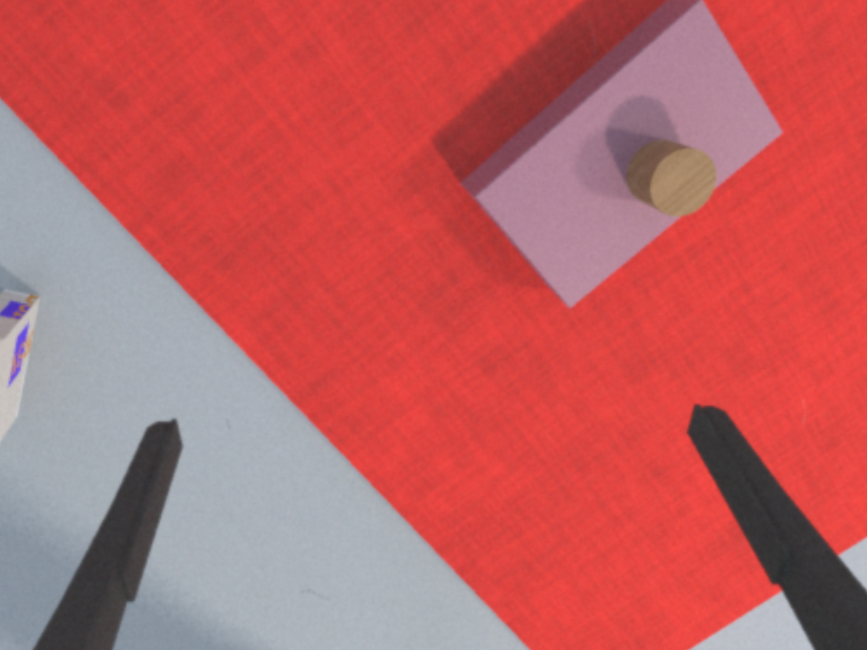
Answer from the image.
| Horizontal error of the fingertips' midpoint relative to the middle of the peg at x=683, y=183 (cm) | 11.4 cm |
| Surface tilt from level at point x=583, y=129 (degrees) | 0 deg |
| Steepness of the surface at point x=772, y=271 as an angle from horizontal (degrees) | 0 deg |
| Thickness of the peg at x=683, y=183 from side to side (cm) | 2.4 cm |
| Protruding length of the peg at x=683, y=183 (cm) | 1.8 cm |
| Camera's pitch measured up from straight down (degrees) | 27 deg |
